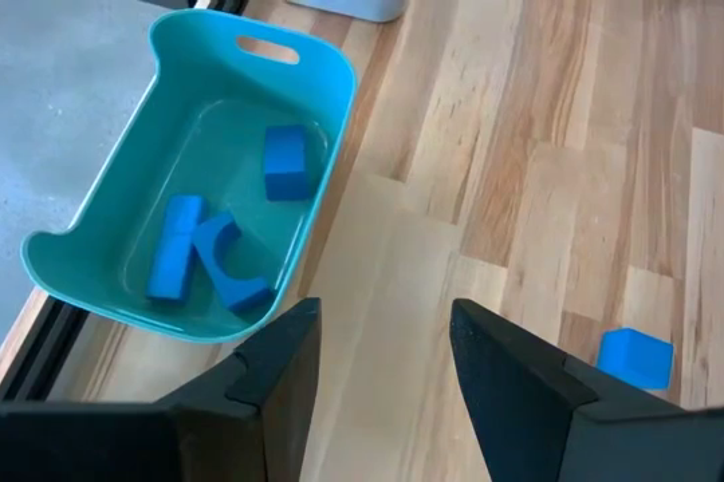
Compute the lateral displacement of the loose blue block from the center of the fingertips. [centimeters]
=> 16.6 right
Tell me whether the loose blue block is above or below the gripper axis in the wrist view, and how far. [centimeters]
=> 10.5 down
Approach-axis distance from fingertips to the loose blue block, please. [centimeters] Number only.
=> 13.6
